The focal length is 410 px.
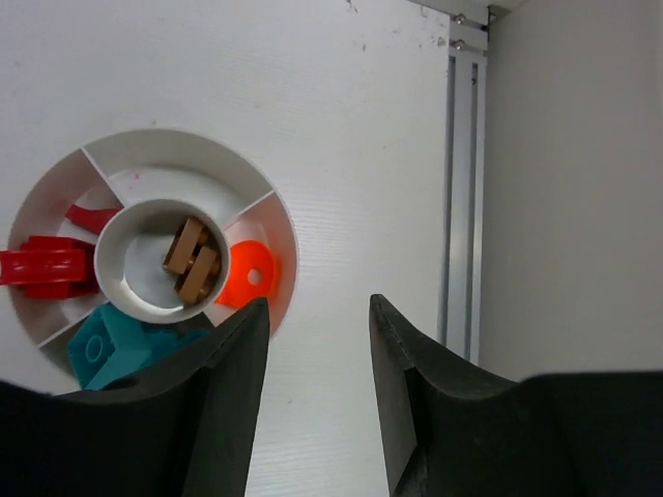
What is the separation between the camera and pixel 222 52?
13.06 inches

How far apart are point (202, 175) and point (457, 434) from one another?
0.278 metres

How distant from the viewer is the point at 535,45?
1.399 ft

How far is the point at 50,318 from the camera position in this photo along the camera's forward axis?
208 millimetres

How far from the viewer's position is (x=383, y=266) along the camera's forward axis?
37.6 cm

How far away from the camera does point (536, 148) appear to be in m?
0.410

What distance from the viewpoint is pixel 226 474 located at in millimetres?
84

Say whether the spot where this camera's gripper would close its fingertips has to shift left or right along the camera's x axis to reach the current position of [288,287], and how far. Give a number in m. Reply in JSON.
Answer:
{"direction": "left", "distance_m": 0.023}

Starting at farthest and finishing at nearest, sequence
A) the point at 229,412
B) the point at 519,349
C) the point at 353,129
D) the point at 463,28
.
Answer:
the point at 463,28 > the point at 519,349 > the point at 353,129 > the point at 229,412

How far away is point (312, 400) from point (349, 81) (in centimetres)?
28.4

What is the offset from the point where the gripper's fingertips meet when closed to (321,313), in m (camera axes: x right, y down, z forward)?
(-0.005, 0.034, 0.202)

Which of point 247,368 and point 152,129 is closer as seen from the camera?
point 247,368

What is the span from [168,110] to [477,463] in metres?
0.333

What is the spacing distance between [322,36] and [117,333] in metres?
0.303

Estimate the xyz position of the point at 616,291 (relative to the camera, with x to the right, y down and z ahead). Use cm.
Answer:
(22.8, 3.2, 32.6)

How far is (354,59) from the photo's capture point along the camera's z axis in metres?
0.376

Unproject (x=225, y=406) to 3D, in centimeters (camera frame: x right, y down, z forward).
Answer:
(-2.2, 3.2, 8.4)

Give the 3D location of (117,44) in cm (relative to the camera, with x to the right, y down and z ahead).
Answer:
(-16.2, -15.6, 30.3)

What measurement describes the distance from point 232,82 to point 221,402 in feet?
1.014

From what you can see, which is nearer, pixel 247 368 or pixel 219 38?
pixel 247 368

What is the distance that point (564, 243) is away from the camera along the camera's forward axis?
0.372 m

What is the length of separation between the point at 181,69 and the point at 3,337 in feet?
0.751

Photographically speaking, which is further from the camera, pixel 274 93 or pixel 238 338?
pixel 274 93

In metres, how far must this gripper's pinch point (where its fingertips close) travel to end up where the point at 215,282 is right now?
0.105

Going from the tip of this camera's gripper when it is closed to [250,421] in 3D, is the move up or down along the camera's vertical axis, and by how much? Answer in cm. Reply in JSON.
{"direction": "down", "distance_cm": 2.6}

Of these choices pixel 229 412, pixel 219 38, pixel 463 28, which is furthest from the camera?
pixel 463 28

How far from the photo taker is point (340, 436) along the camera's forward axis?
351 millimetres
